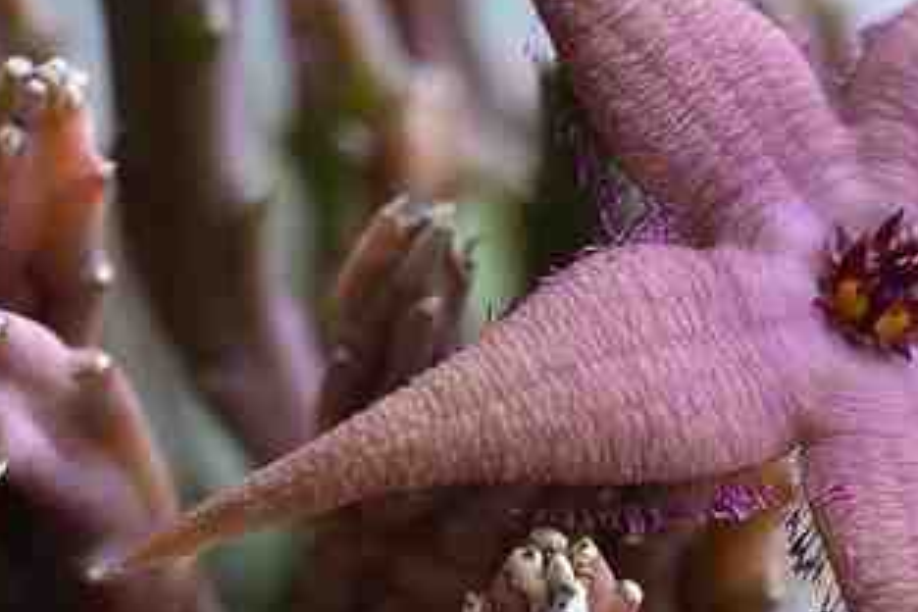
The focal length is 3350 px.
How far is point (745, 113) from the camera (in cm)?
20.6
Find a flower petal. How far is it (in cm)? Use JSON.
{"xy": [557, 398], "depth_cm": 18.6}
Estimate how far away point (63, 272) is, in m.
0.225
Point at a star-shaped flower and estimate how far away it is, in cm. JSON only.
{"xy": [848, 331], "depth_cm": 20.0}
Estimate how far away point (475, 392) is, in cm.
18.4
